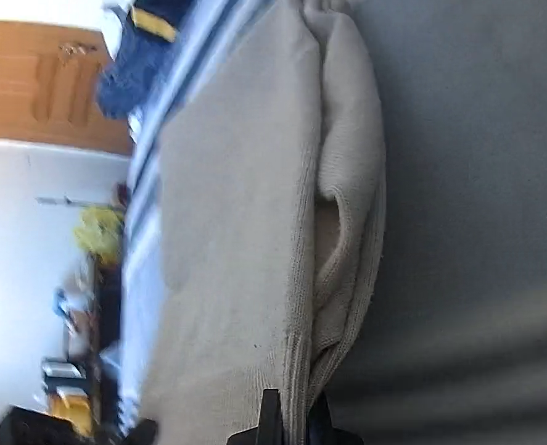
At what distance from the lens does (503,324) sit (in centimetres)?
12.3

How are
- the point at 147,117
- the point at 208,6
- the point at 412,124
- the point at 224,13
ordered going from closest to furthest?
the point at 412,124 → the point at 224,13 → the point at 208,6 → the point at 147,117

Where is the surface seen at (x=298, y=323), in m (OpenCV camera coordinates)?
(0.009, 0.035, 0.130)

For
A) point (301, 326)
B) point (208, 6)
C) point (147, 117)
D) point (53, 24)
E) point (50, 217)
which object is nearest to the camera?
point (301, 326)

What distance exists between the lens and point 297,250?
0.147 meters

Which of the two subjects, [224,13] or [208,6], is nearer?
[224,13]

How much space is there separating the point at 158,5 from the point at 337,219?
0.976m

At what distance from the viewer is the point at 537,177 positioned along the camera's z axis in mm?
123

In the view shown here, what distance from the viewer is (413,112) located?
187mm

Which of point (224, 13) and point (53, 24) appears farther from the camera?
point (53, 24)

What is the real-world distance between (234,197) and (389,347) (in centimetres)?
12.4

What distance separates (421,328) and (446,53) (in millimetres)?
141

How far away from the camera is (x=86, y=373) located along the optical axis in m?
1.395

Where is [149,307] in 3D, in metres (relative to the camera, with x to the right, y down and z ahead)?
(-0.207, 0.134, 0.595)

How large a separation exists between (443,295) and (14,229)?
2.553 meters

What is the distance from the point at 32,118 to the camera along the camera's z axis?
2203 mm

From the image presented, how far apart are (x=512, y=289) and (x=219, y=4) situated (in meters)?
0.672

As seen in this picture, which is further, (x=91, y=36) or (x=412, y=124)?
(x=91, y=36)

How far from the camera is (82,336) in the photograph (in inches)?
59.00

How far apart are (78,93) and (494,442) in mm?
2638

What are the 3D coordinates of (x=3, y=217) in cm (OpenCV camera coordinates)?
(-174.6, -12.9, 202.2)

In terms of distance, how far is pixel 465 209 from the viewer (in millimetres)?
150

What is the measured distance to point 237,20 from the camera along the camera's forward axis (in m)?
0.479
